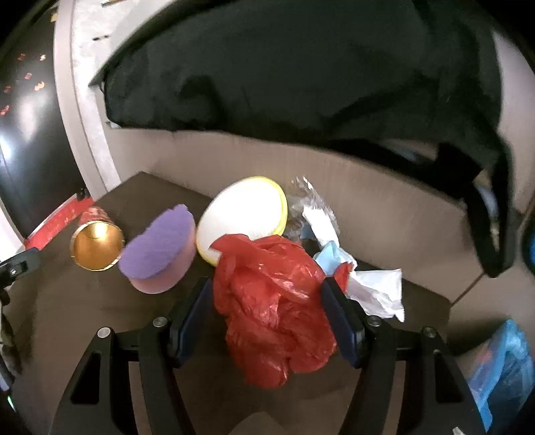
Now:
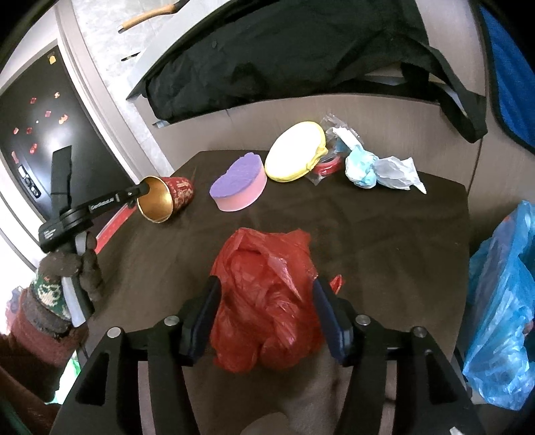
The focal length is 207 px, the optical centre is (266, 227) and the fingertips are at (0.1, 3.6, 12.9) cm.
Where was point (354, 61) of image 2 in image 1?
[370, 114]
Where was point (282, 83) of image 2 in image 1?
[245, 117]
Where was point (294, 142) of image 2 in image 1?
[246, 203]
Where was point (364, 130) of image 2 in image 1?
[345, 212]
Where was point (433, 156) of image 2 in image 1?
[425, 265]
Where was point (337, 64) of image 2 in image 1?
[339, 110]
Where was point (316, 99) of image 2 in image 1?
[289, 150]
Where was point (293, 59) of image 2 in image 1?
[273, 84]
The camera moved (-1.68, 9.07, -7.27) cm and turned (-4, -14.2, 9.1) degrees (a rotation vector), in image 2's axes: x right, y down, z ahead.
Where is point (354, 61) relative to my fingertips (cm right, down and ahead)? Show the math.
In image 1: (370, 114)
Lens distortion: too large to triangulate
Depth by eye ≈ 16.6 cm
Right of the camera ≈ 10.3 cm
Down from the camera ≈ -19.4 cm
Offset = (right, down, depth) − fingertips = (10.3, -19.4, 16.6) − (0.1, 3.6, 12.9) = (10.2, -23.0, 3.7) cm
Would the fingertips close on that exact spot? no
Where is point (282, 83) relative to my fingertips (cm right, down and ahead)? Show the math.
In image 1: (245, 117)
Lens distortion: too large to triangulate
Depth by eye ≈ 24.3 cm
Right of the camera ≈ 2.2 cm
Down from the camera ≈ -20.6 cm
Offset = (right, down, depth) − fingertips = (2.2, -20.6, 24.3) − (0.1, 3.6, 12.9) = (2.1, -24.2, 11.4) cm
Would the fingertips close on that exact spot? no
